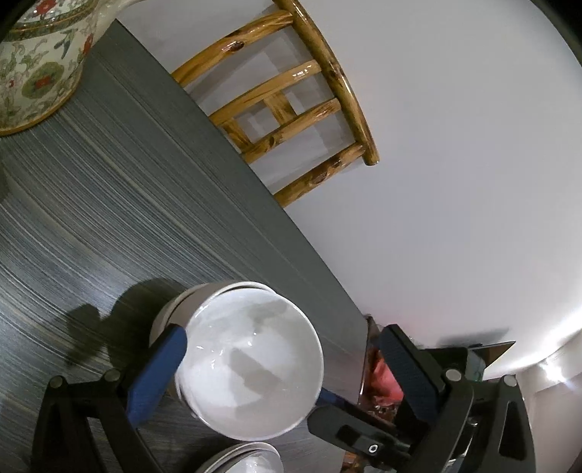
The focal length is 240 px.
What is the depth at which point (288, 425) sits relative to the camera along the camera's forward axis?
0.133 m

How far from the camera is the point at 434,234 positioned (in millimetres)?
633

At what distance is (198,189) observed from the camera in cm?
26.2

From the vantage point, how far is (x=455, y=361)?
136 millimetres

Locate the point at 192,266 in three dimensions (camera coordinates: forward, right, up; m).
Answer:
(0.239, -0.107, -0.032)

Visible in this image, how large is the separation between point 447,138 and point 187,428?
68.2cm

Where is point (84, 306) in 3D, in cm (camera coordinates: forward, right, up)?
(13.1, -16.9, -5.4)

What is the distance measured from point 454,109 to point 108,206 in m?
0.600

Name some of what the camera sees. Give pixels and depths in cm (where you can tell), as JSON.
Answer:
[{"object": "dark striped table", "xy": [77, 220]}, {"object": "wooden chair", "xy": [287, 106], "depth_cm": 40.5}]

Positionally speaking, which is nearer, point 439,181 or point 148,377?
point 148,377

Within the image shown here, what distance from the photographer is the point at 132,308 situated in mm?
171

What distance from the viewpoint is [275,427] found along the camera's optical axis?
0.427 feet

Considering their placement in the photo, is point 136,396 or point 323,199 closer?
point 136,396

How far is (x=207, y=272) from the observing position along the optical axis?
256 mm

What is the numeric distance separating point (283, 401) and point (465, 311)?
118.7cm

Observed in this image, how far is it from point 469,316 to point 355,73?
4.006ft

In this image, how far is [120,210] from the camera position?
0.176 m

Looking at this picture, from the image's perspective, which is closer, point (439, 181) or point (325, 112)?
point (325, 112)
